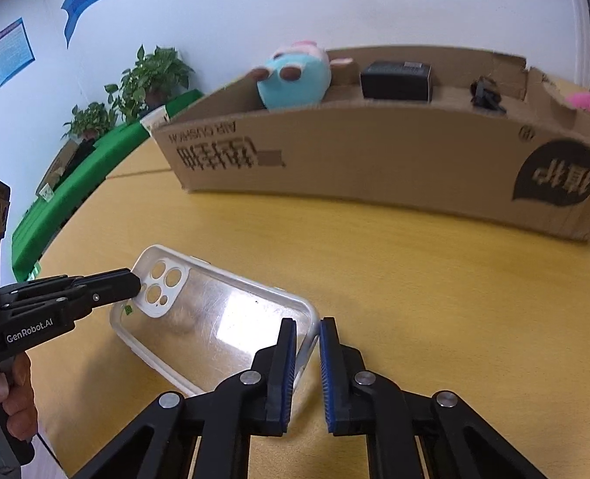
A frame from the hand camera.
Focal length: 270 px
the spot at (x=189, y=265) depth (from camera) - 17.4 cm
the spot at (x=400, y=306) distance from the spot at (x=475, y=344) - 5.0 cm
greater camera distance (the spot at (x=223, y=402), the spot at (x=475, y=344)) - The spot at (x=475, y=344)
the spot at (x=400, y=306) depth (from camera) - 14.2 cm
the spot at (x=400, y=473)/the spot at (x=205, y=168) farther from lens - The spot at (x=205, y=168)
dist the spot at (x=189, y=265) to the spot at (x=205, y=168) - 12.2 cm
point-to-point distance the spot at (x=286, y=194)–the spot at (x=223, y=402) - 19.9 cm
